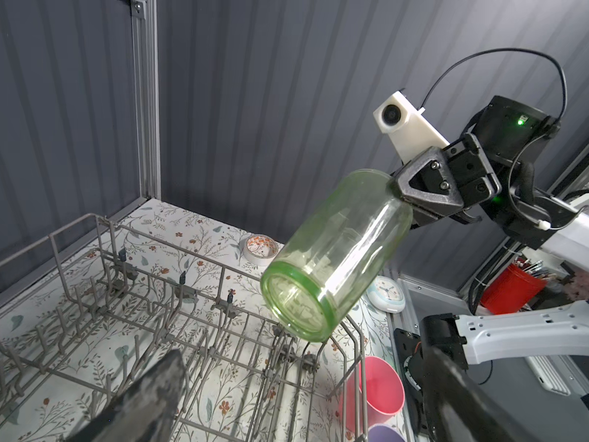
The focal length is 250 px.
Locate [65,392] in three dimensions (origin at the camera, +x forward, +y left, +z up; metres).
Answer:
(0.354, 0.316, -0.222)

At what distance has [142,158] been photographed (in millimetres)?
695

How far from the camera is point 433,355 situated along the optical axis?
0.085 meters

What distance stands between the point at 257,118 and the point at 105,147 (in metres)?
0.346

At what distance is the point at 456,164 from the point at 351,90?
36.9cm

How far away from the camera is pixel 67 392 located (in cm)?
35.4

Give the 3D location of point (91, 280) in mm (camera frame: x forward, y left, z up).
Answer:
(480, 382, -104)

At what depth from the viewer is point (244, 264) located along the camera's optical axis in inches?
24.72

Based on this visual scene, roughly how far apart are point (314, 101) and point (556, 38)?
1.536ft

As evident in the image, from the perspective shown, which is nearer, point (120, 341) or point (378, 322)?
point (120, 341)

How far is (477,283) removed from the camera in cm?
72.9

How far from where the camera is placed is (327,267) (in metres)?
0.170

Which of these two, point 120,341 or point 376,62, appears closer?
point 120,341

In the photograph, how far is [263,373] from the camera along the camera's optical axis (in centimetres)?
41.3

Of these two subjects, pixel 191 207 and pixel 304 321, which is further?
pixel 191 207

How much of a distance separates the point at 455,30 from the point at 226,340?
0.704 m

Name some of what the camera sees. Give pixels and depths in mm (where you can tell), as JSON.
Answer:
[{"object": "green glass", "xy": [334, 256]}, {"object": "tape roll", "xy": [260, 249], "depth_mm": 687}]

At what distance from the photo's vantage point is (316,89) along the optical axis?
0.558 m
